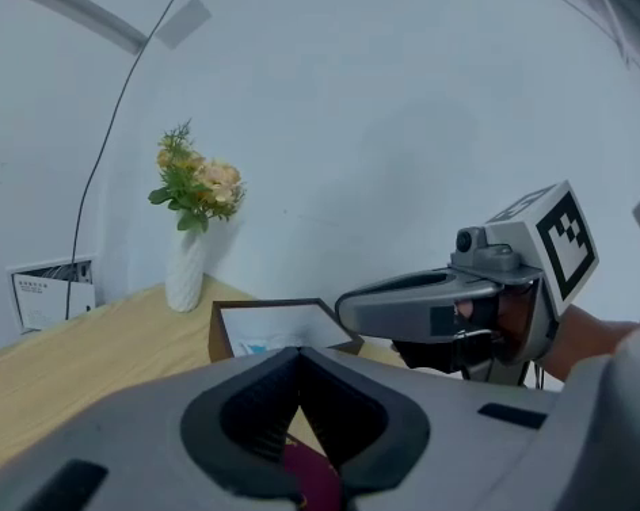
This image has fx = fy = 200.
Q1. Give me the depth of the spot at pixel (393, 222).
Options: 691 millimeters | 1162 millimeters | 411 millimeters
A1. 411 millimeters

Q2. how far is it the spot at pixel (410, 75) to the spot at pixel (399, 103)
Options: 82 millimeters | 125 millimeters
A2. 82 millimeters

Q3. Please report the distance between the lens and the spot at pixel (410, 75).
Options: 760 millimeters | 347 millimeters
A3. 347 millimeters

